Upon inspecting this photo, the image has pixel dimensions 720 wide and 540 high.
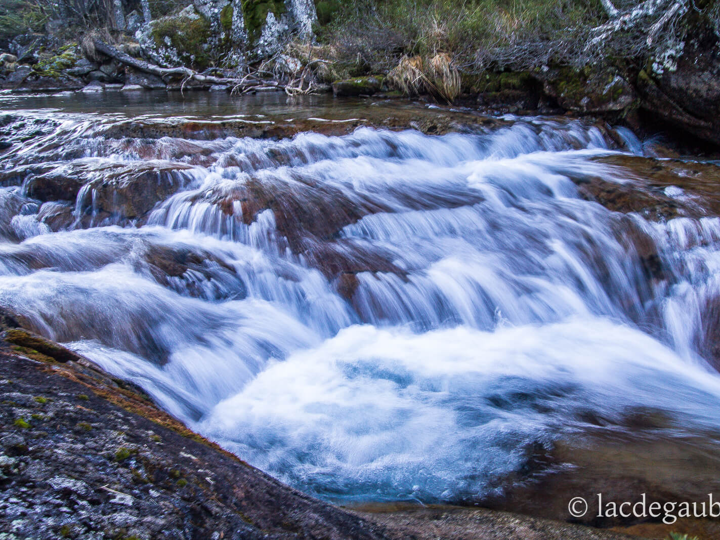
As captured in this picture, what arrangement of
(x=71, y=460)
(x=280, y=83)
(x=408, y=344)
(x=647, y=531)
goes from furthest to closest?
1. (x=280, y=83)
2. (x=408, y=344)
3. (x=647, y=531)
4. (x=71, y=460)

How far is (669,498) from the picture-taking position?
221 cm

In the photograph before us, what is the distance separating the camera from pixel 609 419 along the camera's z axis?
3152 mm

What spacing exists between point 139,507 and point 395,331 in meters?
3.38

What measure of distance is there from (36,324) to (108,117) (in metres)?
6.55

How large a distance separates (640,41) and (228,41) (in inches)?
491

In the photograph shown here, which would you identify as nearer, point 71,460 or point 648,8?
point 71,460

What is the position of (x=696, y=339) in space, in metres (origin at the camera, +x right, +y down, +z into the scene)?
(2.78, 0.57, 4.15)

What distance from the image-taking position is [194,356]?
150 inches

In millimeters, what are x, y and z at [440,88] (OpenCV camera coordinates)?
(1632, -3643, 10264)

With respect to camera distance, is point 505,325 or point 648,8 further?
point 648,8

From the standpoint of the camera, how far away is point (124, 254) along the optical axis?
16.0 feet

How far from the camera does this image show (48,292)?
3.94 m

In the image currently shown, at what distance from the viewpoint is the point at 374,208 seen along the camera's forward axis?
19.4 ft

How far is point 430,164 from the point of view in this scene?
7.44 meters

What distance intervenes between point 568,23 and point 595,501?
30.4 feet

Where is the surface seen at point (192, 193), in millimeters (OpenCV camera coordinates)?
(-1939, -890, 6000)

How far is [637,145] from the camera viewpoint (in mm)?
8009

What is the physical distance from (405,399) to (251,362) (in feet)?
4.08

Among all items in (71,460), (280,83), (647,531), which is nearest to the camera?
(71,460)

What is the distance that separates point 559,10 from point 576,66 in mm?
1638

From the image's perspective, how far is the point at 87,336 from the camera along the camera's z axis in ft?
11.5
